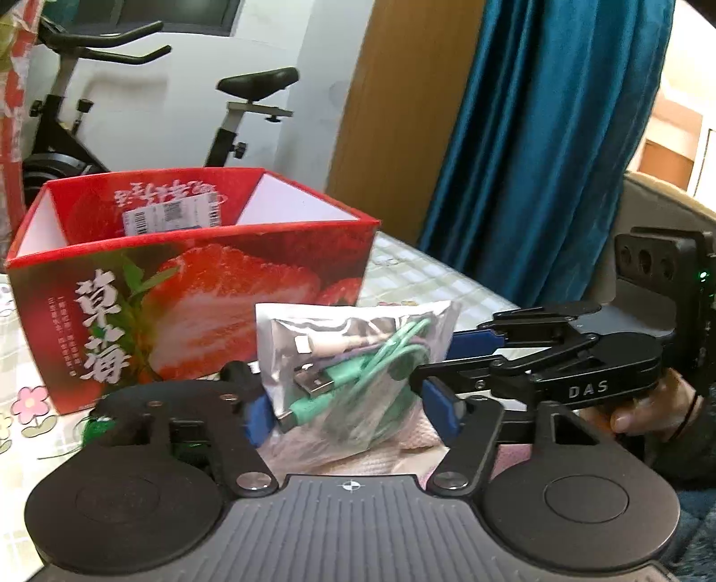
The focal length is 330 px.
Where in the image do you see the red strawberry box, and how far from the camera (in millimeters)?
(192, 291), 209 millimeters

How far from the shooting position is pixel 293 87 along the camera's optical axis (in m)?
1.073

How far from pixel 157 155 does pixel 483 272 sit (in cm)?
117.9

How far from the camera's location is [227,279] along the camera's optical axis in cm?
22.4

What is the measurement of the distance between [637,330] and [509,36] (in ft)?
3.172

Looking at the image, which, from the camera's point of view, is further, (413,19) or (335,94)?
(335,94)

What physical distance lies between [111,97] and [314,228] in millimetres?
1195

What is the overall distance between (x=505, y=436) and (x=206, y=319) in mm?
210

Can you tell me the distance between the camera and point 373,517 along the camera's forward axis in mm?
49

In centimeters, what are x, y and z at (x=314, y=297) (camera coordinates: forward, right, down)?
(29.6, -3.4, -0.4)

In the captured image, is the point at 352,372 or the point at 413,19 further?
the point at 413,19

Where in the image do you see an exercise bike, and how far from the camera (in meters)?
(258, 84), 0.766 meters

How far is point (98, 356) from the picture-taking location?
6.94 inches

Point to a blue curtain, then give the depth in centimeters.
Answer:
[537,156], 63.9 centimeters

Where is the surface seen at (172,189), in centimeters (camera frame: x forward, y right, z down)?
(35.5, -22.4, -14.0)

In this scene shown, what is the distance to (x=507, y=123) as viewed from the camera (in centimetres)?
73.2

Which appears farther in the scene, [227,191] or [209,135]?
[209,135]

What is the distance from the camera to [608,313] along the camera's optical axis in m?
0.181

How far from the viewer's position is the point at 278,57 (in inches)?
39.39

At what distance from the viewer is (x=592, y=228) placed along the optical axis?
1.805 feet
